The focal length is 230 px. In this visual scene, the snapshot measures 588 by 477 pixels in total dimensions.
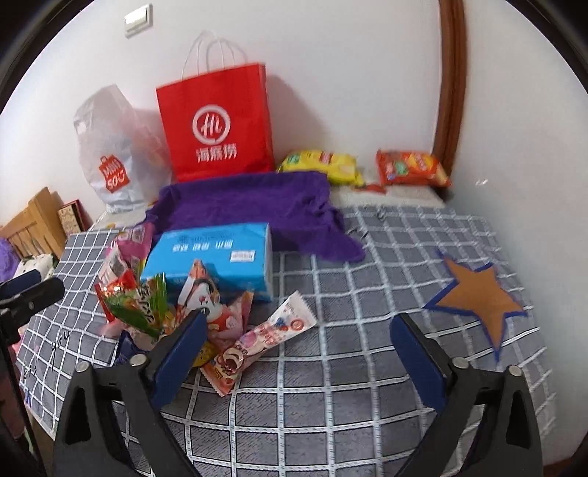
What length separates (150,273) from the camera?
8.74 inches

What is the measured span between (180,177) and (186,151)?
0.07 metres

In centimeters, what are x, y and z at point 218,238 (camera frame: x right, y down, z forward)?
(-9.4, -1.3, 25.6)

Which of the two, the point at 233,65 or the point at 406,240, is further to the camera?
the point at 233,65

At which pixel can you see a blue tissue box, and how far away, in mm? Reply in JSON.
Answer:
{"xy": [217, 257], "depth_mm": 235}

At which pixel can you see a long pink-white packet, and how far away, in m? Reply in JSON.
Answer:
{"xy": [264, 338], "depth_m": 0.198}

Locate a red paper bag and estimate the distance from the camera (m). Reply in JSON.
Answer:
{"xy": [217, 125], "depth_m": 0.389}

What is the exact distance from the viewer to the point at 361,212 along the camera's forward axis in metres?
0.38

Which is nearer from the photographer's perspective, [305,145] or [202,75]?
[202,75]

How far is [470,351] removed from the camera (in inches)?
7.02

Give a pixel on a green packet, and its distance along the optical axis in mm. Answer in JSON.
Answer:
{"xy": [139, 308], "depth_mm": 179}

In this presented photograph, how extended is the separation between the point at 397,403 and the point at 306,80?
23.85 inches

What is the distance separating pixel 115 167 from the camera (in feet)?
1.24

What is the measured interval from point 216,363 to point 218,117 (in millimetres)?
428

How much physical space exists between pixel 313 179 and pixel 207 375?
0.37m

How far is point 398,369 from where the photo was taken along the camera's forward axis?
0.18 meters

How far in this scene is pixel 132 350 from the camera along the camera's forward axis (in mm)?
170

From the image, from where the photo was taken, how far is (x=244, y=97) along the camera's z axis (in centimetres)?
35.1

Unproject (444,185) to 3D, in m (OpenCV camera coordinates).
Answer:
(0.372, -0.166, 0.475)

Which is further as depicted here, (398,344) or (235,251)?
(235,251)

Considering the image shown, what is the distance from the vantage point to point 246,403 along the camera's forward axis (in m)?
0.17
